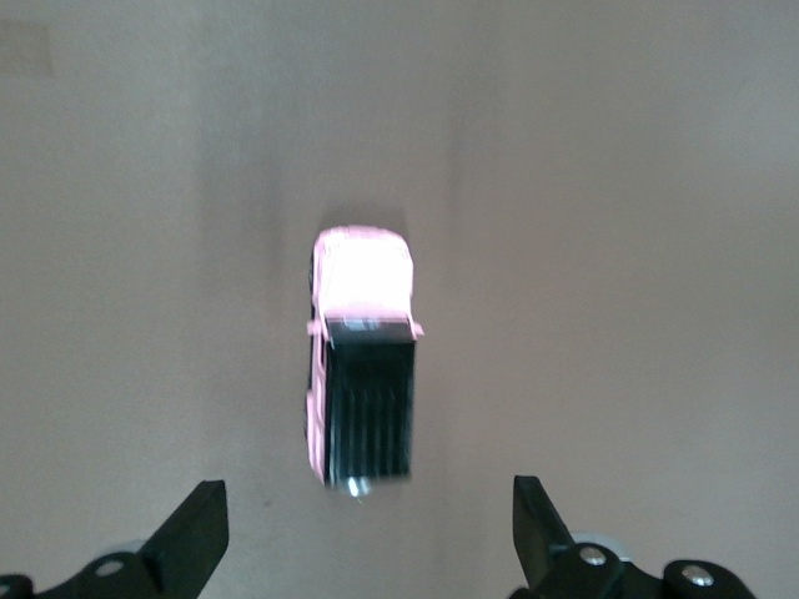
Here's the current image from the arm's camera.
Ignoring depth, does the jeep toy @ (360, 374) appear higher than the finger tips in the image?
yes
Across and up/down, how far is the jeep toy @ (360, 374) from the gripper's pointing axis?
left by 8 millimeters and up by 29 millimeters
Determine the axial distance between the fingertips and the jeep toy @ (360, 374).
about 44 millimeters
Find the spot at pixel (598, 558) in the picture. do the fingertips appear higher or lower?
higher
